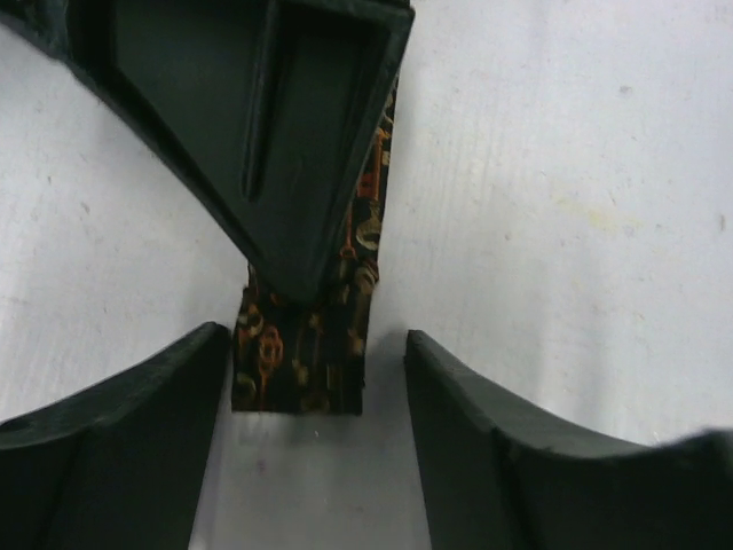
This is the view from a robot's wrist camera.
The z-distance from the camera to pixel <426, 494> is 116 mm.
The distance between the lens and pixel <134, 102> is 97 mm.
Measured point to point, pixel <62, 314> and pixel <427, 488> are 119 mm apart.
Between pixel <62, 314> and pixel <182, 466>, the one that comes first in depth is pixel <182, 466>.
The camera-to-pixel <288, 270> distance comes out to 126 mm.
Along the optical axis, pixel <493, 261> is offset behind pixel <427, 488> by 55 mm.
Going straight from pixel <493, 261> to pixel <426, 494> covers 80 mm.
